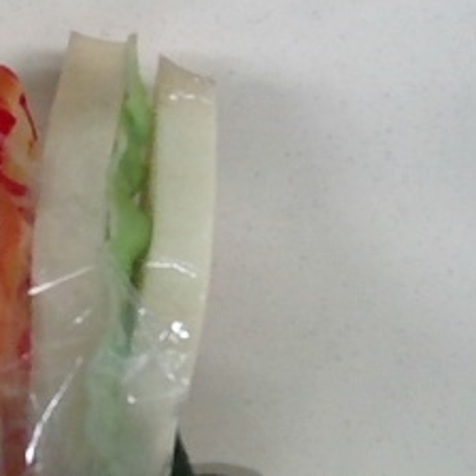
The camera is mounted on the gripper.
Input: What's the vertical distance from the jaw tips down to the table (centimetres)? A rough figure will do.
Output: 3 cm
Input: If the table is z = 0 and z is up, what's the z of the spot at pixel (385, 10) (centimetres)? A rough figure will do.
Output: 0 cm
